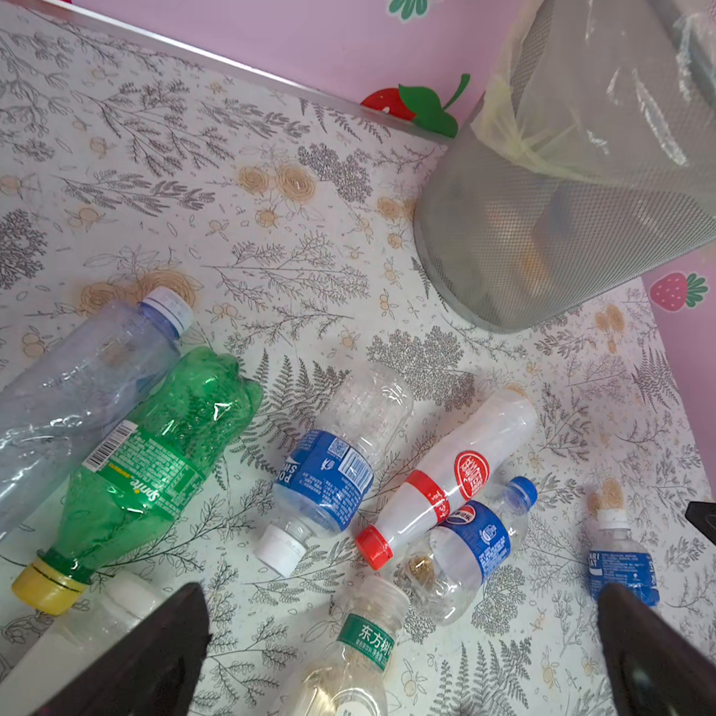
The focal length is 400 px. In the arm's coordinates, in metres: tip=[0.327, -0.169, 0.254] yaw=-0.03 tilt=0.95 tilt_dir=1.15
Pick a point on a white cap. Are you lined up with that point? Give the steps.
White cap: at (281, 550)
Spot straight below the gripper: (242, 572)
Error right in the picture: about 0.016 m
Error up in the picture: about 0.013 m
Picture right, in the arm's axes = (cos(yaw), sin(yaw)) = (cos(-0.03), sin(-0.03)) = (1.000, -0.030)
Picture up, in the arm's axes = (-sin(yaw), cos(yaw)) = (0.030, 1.000)
Move = error right * picture right + error up * picture up = 0.016 * (1.000, -0.030) + 0.013 * (0.030, 1.000) = (0.016, 0.013) m
Goal = tip + move = (0.327, -0.169) + (0.016, 0.013) = (0.343, -0.156) m
Distance to move = sqrt(0.016^2 + 0.013^2) = 0.021 m
Lined up (within 0.02 m)? 0.021 >= 0.02, so no
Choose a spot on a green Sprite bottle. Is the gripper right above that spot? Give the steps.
Green Sprite bottle: at (133, 485)
Spot straight below the gripper: (242, 572)
Error right in the picture: about -0.073 m
Error up in the picture: about 0.045 m
Picture right, in the arm's axes = (cos(yaw), sin(yaw)) = (cos(-0.03), sin(-0.03)) = (1.000, -0.030)
Picture up, in the arm's axes = (-sin(yaw), cos(yaw)) = (0.030, 1.000)
Move = error right * picture right + error up * picture up = -0.073 * (1.000, -0.030) + 0.045 * (0.030, 1.000) = (-0.072, 0.047) m
Goal = tip + move = (0.327, -0.169) + (-0.072, 0.047) = (0.255, -0.122) m
Distance to move = sqrt((-0.072)^2 + 0.047^2) = 0.086 m
Lined up (within 0.02 m)? 0.086 >= 0.02, so no
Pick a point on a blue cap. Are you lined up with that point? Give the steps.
Blue cap: at (519, 483)
Spot straight below the gripper: (242, 572)
Error right in the picture: about 0.244 m
Error up in the picture: about 0.069 m
Picture right, in the arm's axes = (cos(yaw), sin(yaw)) = (cos(-0.03), sin(-0.03)) = (1.000, -0.030)
Picture up, in the arm's axes = (-sin(yaw), cos(yaw)) = (0.030, 1.000)
Move = error right * picture right + error up * picture up = 0.244 * (1.000, -0.030) + 0.069 * (0.030, 1.000) = (0.246, 0.062) m
Goal = tip + move = (0.327, -0.169) + (0.246, 0.062) = (0.573, -0.107) m
Distance to move = sqrt(0.246^2 + 0.062^2) = 0.254 m
Lined up (within 0.02 m)? 0.254 >= 0.02, so no
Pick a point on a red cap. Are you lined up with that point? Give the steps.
Red cap: at (372, 545)
Spot straight below the gripper: (242, 572)
Error right in the picture: about 0.091 m
Error up in the picture: about 0.017 m
Picture right, in the arm's axes = (cos(yaw), sin(yaw)) = (cos(-0.03), sin(-0.03)) = (1.000, -0.030)
Picture up, in the arm's axes = (-sin(yaw), cos(yaw)) = (0.030, 1.000)
Move = error right * picture right + error up * picture up = 0.091 * (1.000, -0.030) + 0.017 * (0.030, 1.000) = (0.092, 0.014) m
Goal = tip + move = (0.327, -0.169) + (0.092, 0.014) = (0.419, -0.155) m
Distance to move = sqrt(0.092^2 + 0.014^2) = 0.093 m
Lined up (within 0.02 m)? 0.093 >= 0.02, so no
